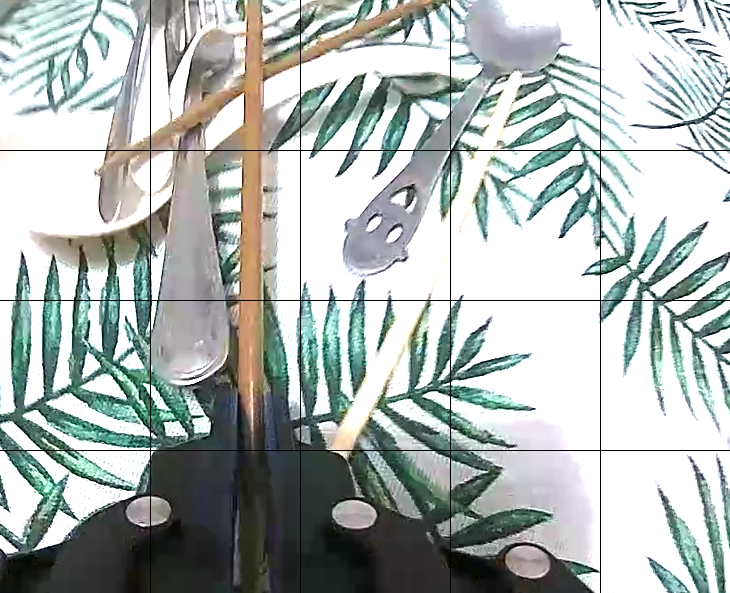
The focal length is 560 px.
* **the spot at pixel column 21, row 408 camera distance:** 12.4cm
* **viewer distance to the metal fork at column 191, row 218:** 14.5cm
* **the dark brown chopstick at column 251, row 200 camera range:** 14.5cm
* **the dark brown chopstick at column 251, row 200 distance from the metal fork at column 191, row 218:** 1.8cm
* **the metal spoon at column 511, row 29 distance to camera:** 20.4cm
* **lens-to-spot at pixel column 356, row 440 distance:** 13.3cm
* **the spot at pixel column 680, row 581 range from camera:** 12.6cm
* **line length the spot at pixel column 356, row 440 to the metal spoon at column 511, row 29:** 17.2cm
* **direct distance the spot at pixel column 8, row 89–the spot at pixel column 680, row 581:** 29.2cm
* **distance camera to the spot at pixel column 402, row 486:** 13.2cm
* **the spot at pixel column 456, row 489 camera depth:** 13.3cm
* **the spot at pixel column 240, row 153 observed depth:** 17.4cm
